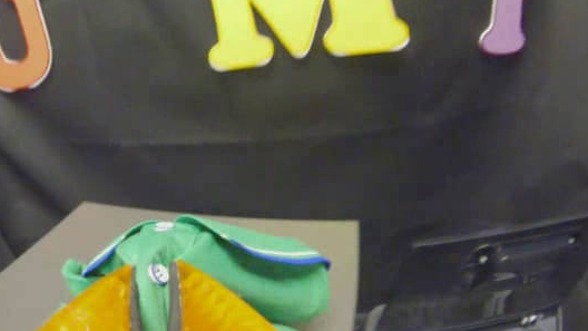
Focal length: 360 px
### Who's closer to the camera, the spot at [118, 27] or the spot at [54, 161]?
spot at [118, 27]

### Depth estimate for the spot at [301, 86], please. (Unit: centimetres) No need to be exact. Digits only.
65

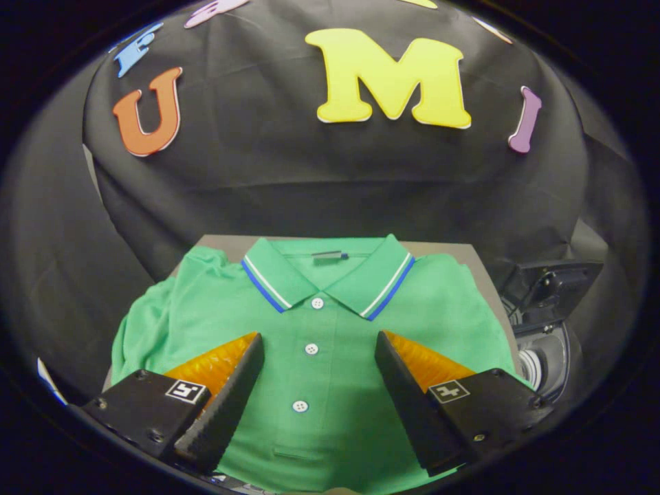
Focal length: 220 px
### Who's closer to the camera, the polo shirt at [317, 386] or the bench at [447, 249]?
polo shirt

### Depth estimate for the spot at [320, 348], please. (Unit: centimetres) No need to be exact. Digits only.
13

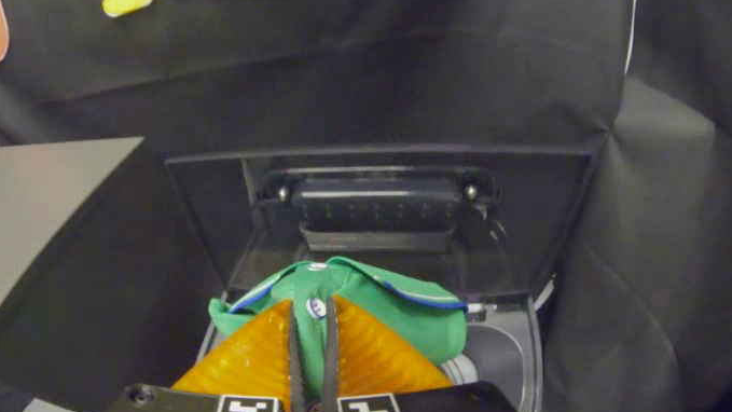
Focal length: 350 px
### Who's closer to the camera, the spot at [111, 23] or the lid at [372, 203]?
lid at [372, 203]

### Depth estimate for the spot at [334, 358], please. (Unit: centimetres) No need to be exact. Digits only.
10

